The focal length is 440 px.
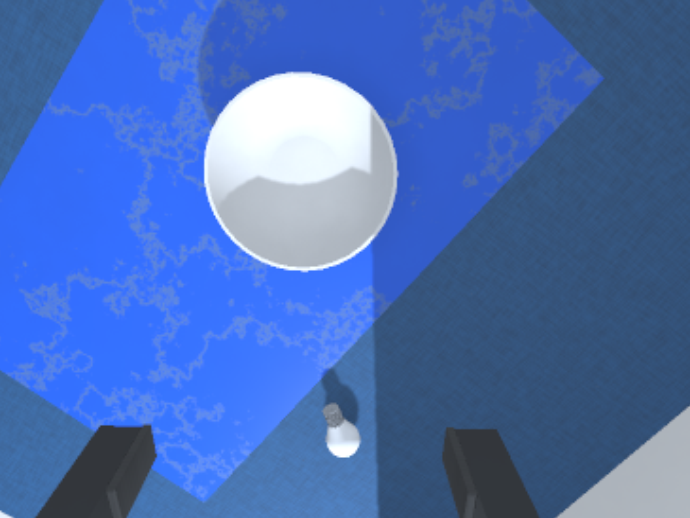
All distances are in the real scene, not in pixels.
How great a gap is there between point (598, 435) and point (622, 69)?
0.343 metres

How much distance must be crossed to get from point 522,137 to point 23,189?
43.7 centimetres

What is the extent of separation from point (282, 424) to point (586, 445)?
12.33 inches

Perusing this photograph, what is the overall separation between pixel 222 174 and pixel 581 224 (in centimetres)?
30.9

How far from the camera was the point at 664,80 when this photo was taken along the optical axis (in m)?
0.360

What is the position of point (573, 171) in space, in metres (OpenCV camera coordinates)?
(0.191, -0.073, 0.380)

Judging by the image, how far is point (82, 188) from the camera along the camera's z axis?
1.274 ft

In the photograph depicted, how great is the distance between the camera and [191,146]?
0.377m

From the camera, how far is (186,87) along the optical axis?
14.36 inches

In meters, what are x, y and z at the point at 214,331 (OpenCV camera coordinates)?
(-0.128, 0.072, 0.425)

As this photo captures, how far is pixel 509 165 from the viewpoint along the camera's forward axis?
0.379m

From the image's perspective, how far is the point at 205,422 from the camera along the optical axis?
1.487ft

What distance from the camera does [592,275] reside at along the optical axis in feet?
1.326

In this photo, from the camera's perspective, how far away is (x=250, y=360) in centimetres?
43.2
